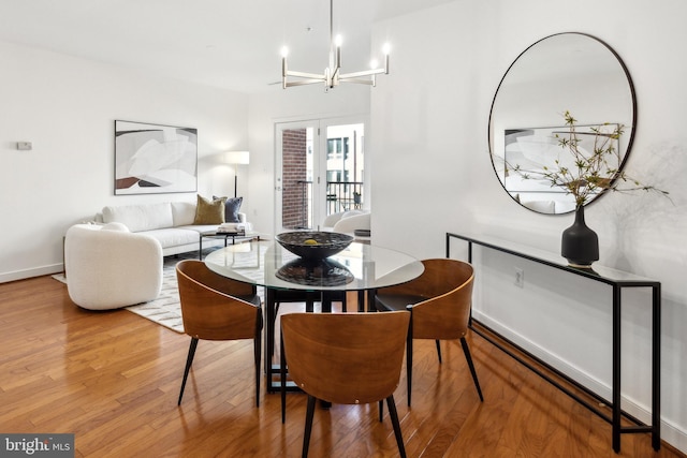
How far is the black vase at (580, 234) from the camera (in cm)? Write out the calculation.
Endpoints: (580, 204), (580, 267)
Actual span ~ 31.1 cm
Span in the image = 267 - 204 = 63 px
Focal length ~ 400 px
Distance from the camera = focal length * actual span / span in the image = 400 * 31.1 / 63 = 197.5 cm
